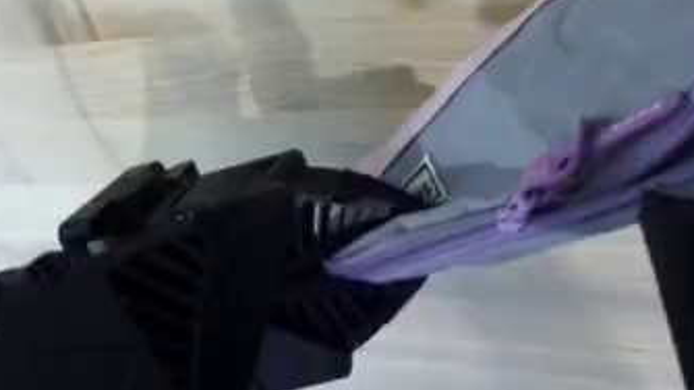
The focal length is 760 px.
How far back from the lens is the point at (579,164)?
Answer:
8.5 inches
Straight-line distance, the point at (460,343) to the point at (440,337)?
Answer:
0.5 inches
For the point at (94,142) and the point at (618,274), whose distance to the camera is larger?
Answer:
the point at (94,142)
